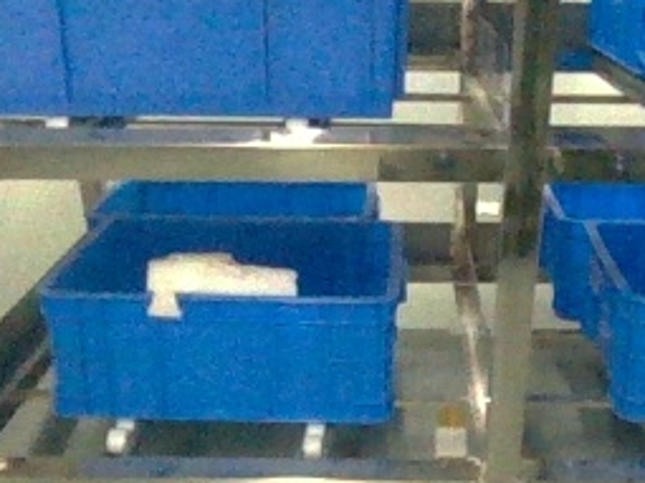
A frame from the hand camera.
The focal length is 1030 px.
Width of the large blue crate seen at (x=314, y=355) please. I'd estimate 40.6 centimetres.
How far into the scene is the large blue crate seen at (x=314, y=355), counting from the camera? Roughly 121.9 centimetres from the viewpoint.
